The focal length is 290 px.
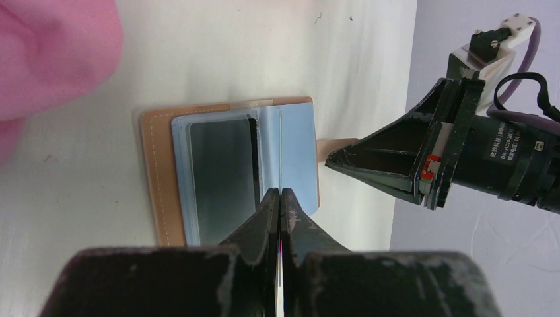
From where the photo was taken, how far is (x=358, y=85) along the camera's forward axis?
35.4cm

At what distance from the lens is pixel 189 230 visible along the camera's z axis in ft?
0.49

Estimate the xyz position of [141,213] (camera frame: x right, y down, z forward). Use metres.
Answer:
(-0.069, 0.026, 0.137)

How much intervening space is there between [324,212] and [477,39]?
208mm

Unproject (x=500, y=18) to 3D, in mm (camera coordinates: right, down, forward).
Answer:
(417, -272, 545)

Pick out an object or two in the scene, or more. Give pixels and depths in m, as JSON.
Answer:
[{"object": "dark card", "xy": [220, 174], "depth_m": 0.163}, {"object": "light blue pocket", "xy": [298, 148], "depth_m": 0.230}, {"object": "card holder", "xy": [155, 179], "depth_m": 0.137}]

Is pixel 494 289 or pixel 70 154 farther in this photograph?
pixel 494 289

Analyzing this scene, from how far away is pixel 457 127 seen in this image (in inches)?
7.86

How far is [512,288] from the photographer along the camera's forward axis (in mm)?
490

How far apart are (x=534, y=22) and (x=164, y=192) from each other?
29.8 centimetres

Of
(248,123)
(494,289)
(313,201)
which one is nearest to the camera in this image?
(248,123)

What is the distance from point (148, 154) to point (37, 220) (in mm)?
47

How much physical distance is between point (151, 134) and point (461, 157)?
8.05 inches

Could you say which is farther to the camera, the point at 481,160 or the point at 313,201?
the point at 313,201

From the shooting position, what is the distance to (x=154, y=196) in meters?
0.14

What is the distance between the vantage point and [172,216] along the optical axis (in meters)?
0.14

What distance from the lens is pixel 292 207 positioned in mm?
114

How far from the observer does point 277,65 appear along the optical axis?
8.51 inches
